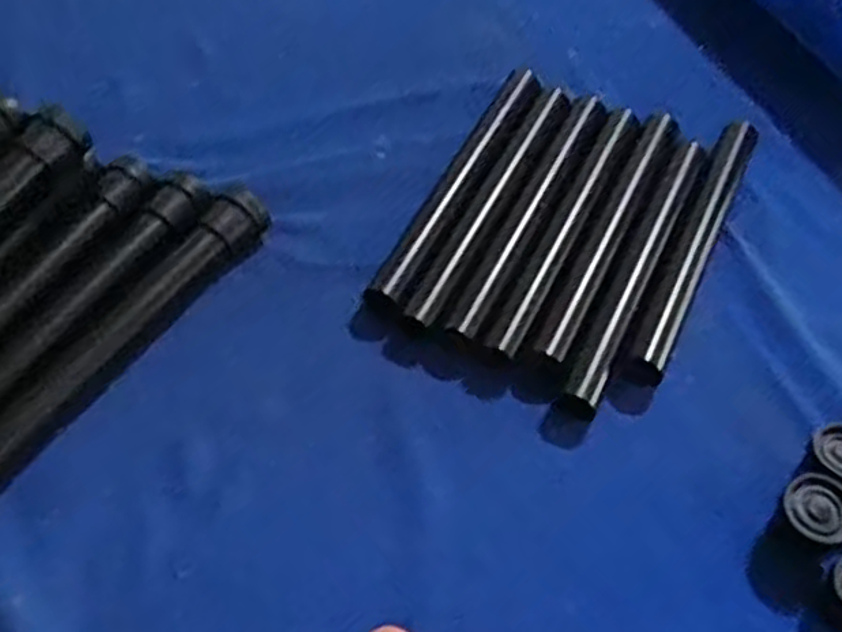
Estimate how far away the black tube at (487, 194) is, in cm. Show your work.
Opposite edges: (562, 91), (416, 319)
Real size ≈ 16.8 cm
Size in the image = √((562 - 416)² + (319 - 91)²) = 271 px
Focal length ≈ 900 px
Depth = focal length · real size / size in the image = 900 · 16.8 / 271 = 55.8 cm
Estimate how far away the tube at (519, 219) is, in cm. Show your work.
Opposite edges: (598, 101), (460, 333)
Real size ≈ 16.6 cm
Size in the image = √((598 - 460)² + (333 - 101)²) = 270 px
Depth = focal length · real size / size in the image = 900 · 16.6 / 270 = 55.3 cm
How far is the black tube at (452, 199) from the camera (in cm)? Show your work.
Opposite edges: (531, 69), (377, 300)
Real size ≈ 17.5 cm
Size in the image = √((531 - 377)² + (300 - 69)²) = 278 px
Depth = focal length · real size / size in the image = 900 · 17.5 / 278 = 56.7 cm
